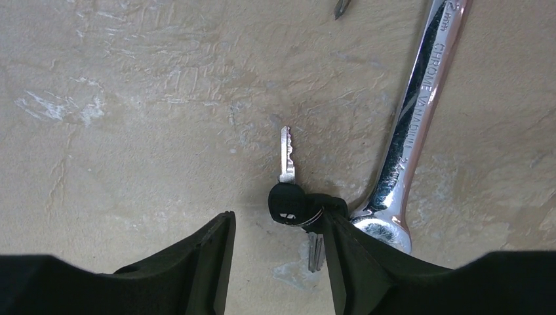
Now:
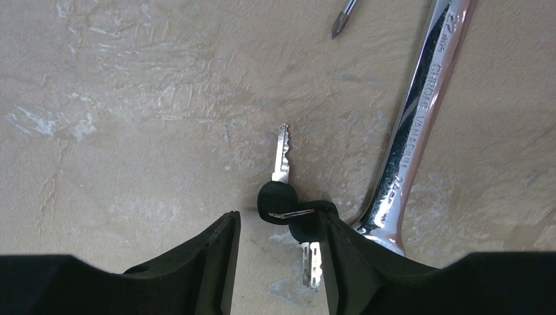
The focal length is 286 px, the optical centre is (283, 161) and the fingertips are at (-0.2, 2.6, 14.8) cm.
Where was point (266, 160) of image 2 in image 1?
[271, 143]
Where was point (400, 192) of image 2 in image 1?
[404, 174]
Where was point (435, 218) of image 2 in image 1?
[440, 200]
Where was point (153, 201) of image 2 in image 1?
[160, 185]
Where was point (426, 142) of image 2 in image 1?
[430, 123]
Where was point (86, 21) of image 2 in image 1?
[93, 5]
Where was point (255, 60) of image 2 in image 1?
[259, 42]
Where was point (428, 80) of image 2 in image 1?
[431, 59]
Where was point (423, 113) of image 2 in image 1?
[426, 93]
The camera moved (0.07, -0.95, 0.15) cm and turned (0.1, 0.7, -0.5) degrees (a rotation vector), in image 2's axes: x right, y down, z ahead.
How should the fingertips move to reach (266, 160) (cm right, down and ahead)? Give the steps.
Same point in image 1: (271, 143)
Lens distortion: small
Without the rotation = (271, 143) rotated by (-0.1, -0.7, 0.5) degrees = (268, 143)
Disparity in y = 143 - 160 = -17 px
Pixels from centre = 143 - 161 = -18 px
Depth = (focal length × move down - pixels from centre × move ahead) / disparity = (286 × (-0.95) - (-18) × 0.15) / (-17) = (-271.7 - (-2.7)) / (-17) = -269 / (-17) = 15.8 cm
Right of the camera = (x - centre x) × depth / focal length = (266 - 283) × 15.8 / 286 = -0.9 cm
Down from the camera = (y - centre y) × depth / focal length = (160 - 161) × 15.8 / 286 = -0.1 cm
Offset = (right, down, depth) - fingertips = (-0.9, -0.1, 15.8) - (-0.2, 2.6, 14.8) = (-0.7, -2.7, 1.0) cm
Would the fingertips close on that exact spot? no
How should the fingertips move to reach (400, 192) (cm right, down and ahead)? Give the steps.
Same point in image 1: (404, 174)
Lens distortion: small
Without the rotation = (404, 174) rotated by (-0.1, -0.7, 0.5) degrees = (400, 175)
Disparity in y = 175 - 192 = -17 px
Pixels from centre = 175 - 161 = 14 px
Depth = (focal length × move down - pixels from centre × move ahead) / disparity = (286 × (-0.95) - 14 × 0.15) / (-17) = (-271.7 - 2.1) / (-17) = -273.8 / (-17) = 16.1 cm
Right of the camera = (x - centre x) × depth / focal length = (400 - 283) × 16.1 / 286 = 6.6 cm
Down from the camera = (y - centre y) × depth / focal length = (192 - 161) × 16.1 / 286 = 1.7 cm
Offset = (right, down, depth) - fingertips = (6.6, 1.7, 16.1) - (-0.2, 2.6, 14.8) = (6.8, -0.9, 1.3) cm
Would the fingertips close on that exact spot? no
